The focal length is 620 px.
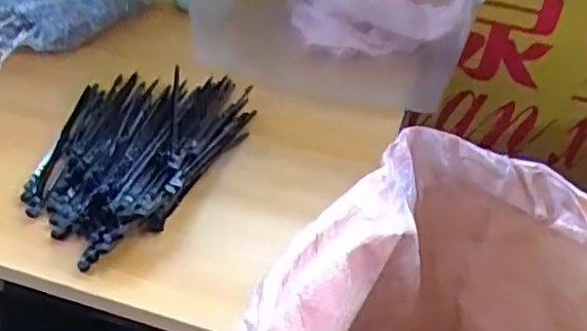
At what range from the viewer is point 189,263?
1.355 feet

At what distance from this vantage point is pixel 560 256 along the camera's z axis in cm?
52.2

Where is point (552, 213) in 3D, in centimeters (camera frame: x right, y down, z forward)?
(20.8, 3.8, 49.5)

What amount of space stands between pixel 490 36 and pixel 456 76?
6.7cm

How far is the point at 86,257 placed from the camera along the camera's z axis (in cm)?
39.1

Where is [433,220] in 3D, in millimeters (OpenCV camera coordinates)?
(120, 47, 531)

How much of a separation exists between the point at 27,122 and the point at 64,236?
14.8cm

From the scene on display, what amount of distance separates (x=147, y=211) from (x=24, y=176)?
0.113 m

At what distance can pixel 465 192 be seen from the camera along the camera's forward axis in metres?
0.525

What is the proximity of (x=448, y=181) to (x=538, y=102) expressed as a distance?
14.45 inches

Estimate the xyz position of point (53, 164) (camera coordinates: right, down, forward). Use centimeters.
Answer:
(-18.0, 0.0, 46.3)

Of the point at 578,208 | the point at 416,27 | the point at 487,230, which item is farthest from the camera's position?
the point at 416,27

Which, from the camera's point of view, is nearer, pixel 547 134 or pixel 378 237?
pixel 378 237

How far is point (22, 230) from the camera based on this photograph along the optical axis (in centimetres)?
41.2

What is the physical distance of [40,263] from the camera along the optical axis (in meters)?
0.387

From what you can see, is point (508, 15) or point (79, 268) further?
point (508, 15)

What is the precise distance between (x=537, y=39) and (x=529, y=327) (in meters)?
0.398

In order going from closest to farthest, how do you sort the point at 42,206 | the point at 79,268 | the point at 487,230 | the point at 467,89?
the point at 79,268
the point at 42,206
the point at 487,230
the point at 467,89

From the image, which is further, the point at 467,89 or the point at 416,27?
the point at 467,89

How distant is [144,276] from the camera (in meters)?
0.395

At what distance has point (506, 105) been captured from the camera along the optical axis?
84.4cm

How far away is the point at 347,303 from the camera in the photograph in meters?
0.374

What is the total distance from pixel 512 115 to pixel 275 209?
513 millimetres
